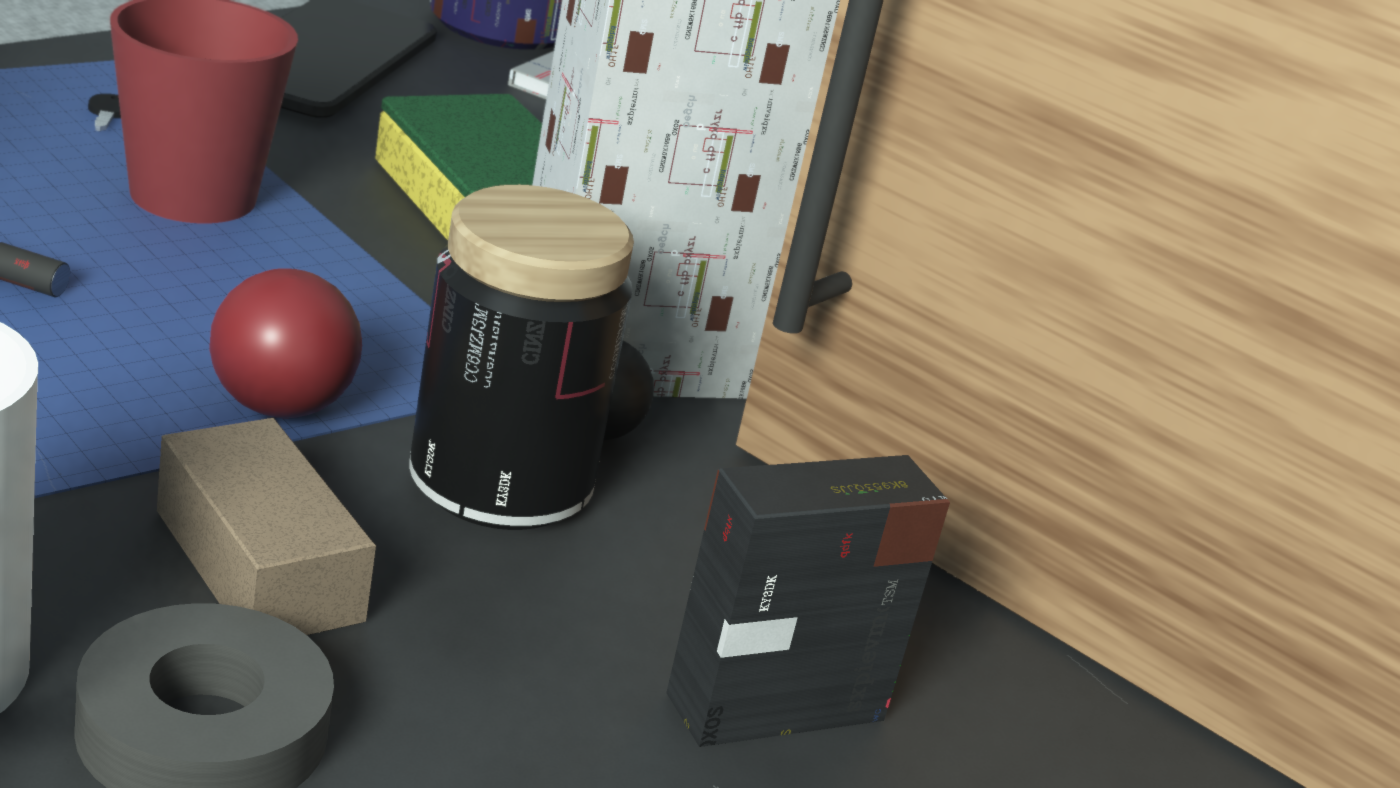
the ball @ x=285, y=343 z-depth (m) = 0.678
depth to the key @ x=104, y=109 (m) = 0.909
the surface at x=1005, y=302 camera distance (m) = 0.656
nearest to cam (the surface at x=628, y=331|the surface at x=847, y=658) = surface at x=847, y=658
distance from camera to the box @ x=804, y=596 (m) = 0.578
